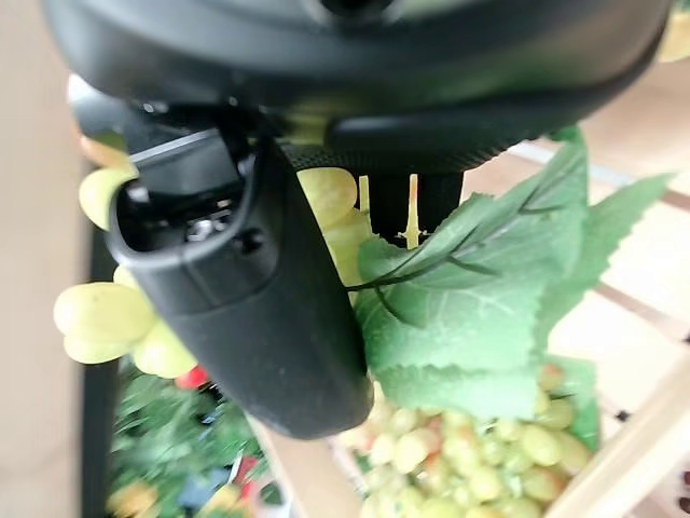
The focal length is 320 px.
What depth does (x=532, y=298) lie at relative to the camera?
0.253 ft

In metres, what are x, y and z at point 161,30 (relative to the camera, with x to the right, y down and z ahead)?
(-0.021, -0.028, 0.038)

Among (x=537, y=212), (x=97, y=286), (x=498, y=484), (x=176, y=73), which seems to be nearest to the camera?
(x=176, y=73)

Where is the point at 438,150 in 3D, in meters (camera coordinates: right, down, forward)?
(0.019, -0.023, 0.063)

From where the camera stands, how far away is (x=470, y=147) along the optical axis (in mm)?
61

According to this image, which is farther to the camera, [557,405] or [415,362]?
[557,405]

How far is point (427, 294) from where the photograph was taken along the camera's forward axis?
90mm

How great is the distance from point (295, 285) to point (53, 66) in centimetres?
12.0

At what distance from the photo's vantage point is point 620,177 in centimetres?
20.9

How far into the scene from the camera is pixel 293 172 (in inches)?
2.49

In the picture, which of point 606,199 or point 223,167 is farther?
point 606,199

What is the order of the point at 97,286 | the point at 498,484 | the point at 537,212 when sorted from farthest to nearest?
the point at 498,484
the point at 97,286
the point at 537,212

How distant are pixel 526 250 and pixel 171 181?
7.8 centimetres

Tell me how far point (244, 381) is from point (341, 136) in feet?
0.168

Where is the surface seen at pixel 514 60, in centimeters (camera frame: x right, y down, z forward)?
(2.2, -2.7, 4.2)

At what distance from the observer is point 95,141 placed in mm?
60

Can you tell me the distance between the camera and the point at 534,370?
8.0 cm

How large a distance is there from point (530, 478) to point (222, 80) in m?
0.310

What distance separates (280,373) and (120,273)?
0.297ft

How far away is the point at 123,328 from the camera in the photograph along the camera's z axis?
114mm

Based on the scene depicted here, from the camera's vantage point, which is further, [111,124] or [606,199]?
[606,199]

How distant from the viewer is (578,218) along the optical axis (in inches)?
2.96

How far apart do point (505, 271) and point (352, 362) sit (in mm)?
45
